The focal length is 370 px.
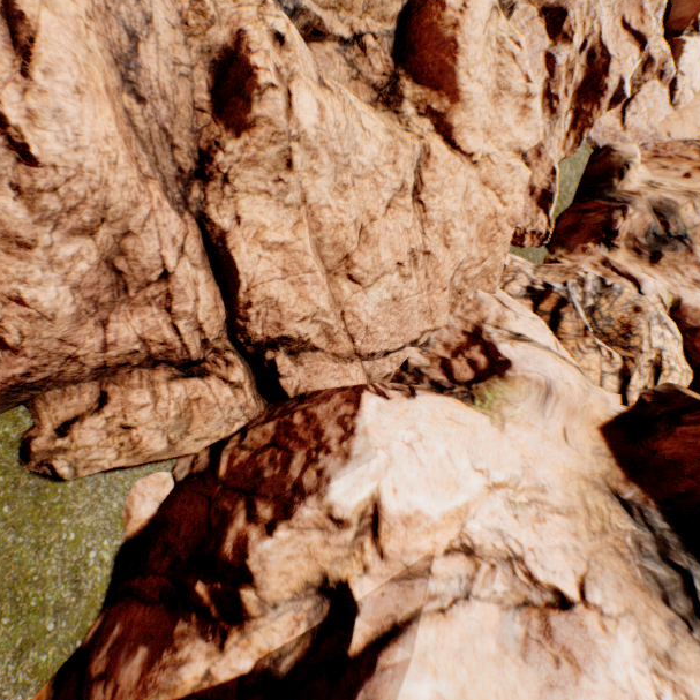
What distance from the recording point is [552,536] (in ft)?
17.6

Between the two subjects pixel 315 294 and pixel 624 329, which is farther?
pixel 624 329

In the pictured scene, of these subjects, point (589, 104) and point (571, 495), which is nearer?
point (571, 495)

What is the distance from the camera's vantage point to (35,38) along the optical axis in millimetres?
3496

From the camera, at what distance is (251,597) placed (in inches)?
159

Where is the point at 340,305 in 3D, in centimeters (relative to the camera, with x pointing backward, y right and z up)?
(-652, -17, 80)

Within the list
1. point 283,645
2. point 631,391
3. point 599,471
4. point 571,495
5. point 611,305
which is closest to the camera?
point 283,645

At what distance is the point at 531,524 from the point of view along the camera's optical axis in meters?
5.38

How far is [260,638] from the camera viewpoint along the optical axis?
3996mm

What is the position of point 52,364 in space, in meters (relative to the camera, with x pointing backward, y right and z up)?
(-4.84, -3.96, -0.20)

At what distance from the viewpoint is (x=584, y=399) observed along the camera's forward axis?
720 cm

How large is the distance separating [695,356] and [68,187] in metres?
12.2

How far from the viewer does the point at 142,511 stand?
5333 millimetres

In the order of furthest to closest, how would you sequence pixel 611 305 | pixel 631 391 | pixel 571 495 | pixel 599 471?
pixel 611 305, pixel 631 391, pixel 599 471, pixel 571 495

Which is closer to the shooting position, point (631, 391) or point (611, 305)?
point (631, 391)

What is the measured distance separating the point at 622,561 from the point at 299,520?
4.81 meters

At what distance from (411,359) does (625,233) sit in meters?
7.28

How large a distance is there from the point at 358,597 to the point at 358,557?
1.58ft

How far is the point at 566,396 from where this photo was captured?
6.85m

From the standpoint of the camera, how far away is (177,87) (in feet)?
16.2

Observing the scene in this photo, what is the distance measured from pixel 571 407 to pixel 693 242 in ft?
22.0

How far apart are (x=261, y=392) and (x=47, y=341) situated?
10.3 ft

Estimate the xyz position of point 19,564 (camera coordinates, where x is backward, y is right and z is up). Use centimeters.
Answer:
(-466, -424, -274)
